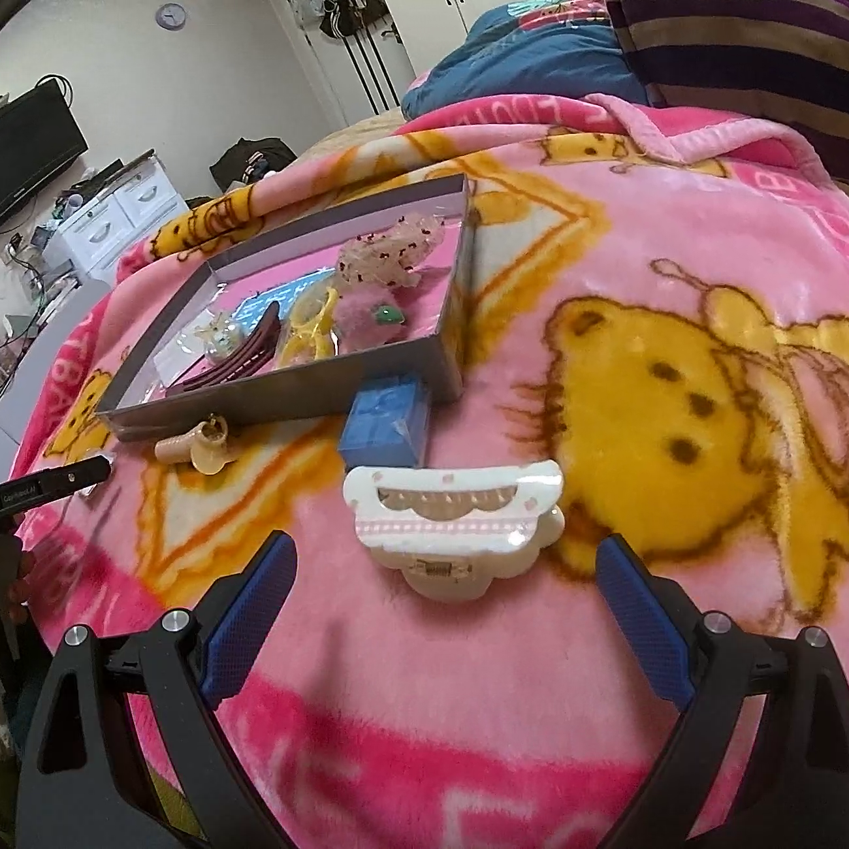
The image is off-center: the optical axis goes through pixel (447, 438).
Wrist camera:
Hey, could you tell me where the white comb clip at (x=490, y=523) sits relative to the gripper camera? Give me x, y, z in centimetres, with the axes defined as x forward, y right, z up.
(11.7, 1.3, -2.8)
